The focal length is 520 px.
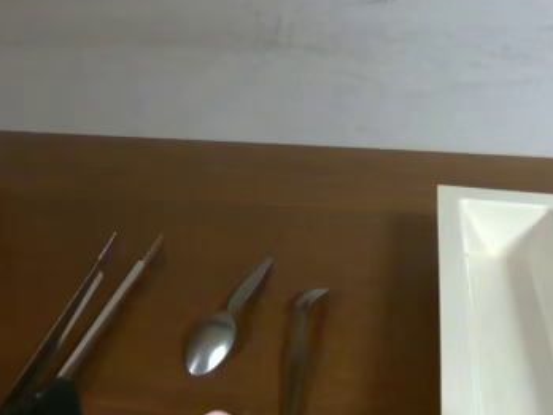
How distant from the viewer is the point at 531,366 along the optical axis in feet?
1.024

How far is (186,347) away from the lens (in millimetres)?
350

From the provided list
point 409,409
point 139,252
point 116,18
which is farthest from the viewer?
point 116,18

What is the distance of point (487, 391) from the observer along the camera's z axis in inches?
11.74

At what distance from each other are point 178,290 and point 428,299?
189 mm

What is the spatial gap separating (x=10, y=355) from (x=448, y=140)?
18.65 inches

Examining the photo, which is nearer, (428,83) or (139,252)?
(139,252)

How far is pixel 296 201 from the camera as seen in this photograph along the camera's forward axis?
51.3 centimetres

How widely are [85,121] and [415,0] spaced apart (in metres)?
0.427

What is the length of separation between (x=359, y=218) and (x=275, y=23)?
0.241m

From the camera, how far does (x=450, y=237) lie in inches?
13.98

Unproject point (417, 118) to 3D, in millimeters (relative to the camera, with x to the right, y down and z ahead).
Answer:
(162, -102, 582)

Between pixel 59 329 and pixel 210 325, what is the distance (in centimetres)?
10.8

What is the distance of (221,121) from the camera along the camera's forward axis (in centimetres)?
63.8

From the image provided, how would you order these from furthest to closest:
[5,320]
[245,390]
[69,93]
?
[69,93], [5,320], [245,390]

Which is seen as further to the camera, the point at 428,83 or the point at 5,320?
the point at 428,83

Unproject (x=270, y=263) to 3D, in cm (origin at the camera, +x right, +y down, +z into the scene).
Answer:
(-0.3, 4.5, 42.2)

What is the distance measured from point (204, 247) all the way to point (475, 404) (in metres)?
0.277

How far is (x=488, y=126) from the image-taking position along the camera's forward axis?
0.567 metres

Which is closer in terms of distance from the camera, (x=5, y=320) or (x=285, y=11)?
(x=5, y=320)

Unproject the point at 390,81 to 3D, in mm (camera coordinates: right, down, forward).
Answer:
(128, -140, 569)

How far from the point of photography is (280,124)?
623 mm

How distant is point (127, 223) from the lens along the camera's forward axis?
1.621 feet
